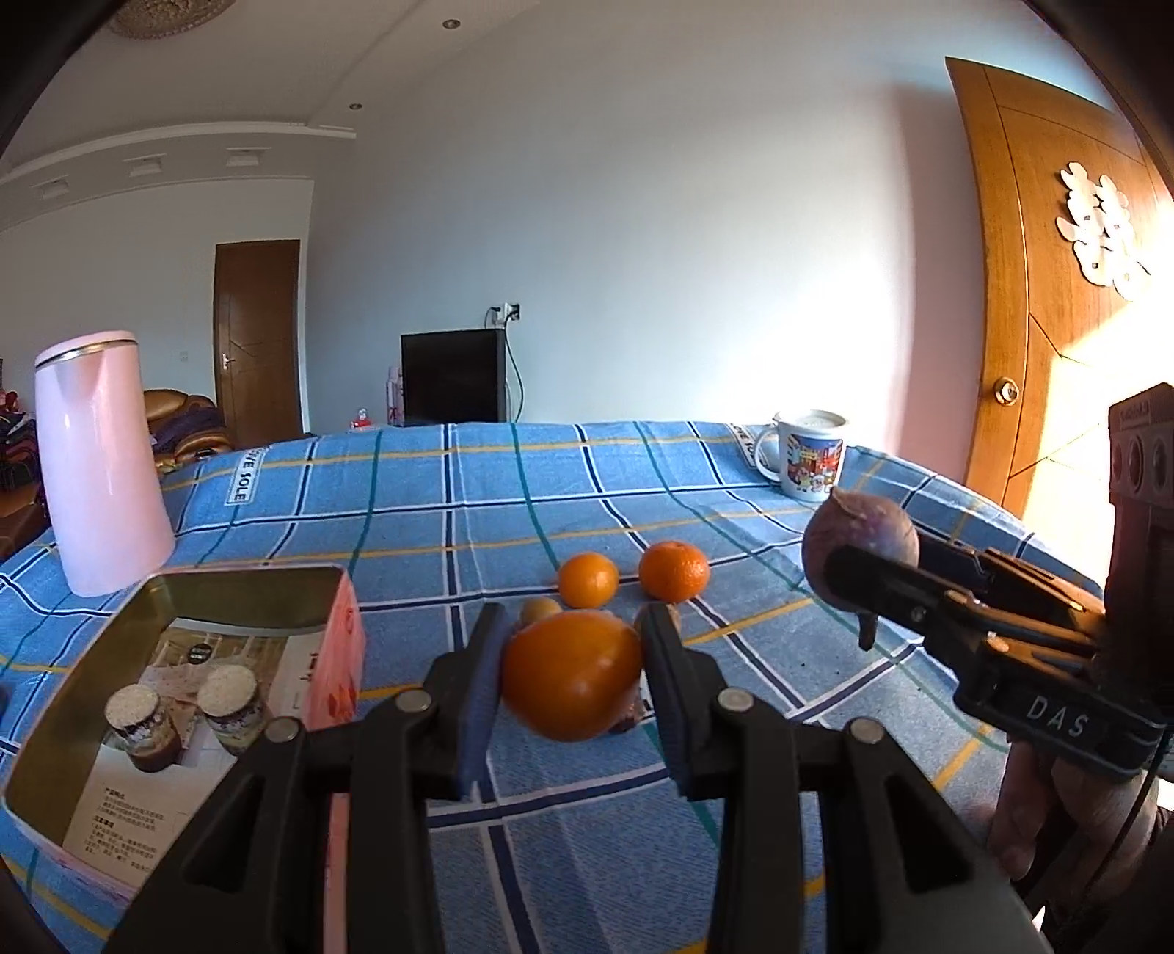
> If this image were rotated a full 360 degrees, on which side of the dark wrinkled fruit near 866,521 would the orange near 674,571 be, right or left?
left
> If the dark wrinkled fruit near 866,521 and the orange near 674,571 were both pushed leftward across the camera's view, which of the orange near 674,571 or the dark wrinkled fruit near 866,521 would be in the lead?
the orange
